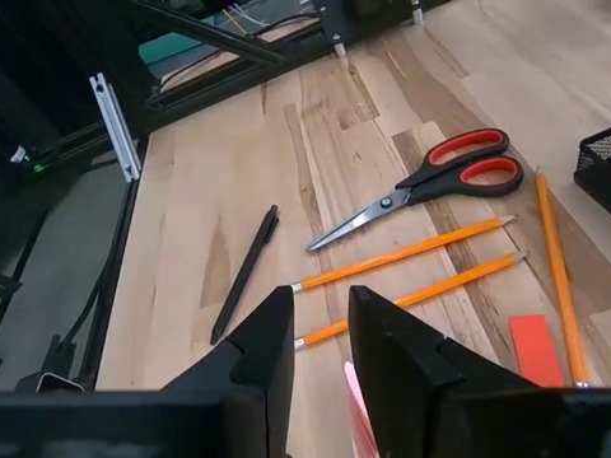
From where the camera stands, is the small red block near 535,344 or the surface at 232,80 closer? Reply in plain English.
Of the two, the small red block near 535,344 and the surface at 232,80, the one nearest the camera is the small red block near 535,344.
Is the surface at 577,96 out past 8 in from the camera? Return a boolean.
true
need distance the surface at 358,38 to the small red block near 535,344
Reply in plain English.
Measured point to point, the surface at 358,38 and the small red block near 535,344 are 17.8 in apart.
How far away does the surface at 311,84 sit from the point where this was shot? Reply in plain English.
The surface at 311,84 sits 21.3 in from the camera.
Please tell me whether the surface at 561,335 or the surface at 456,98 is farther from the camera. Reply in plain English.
Of the surface at 561,335 and the surface at 456,98, the one farther from the camera is the surface at 456,98.
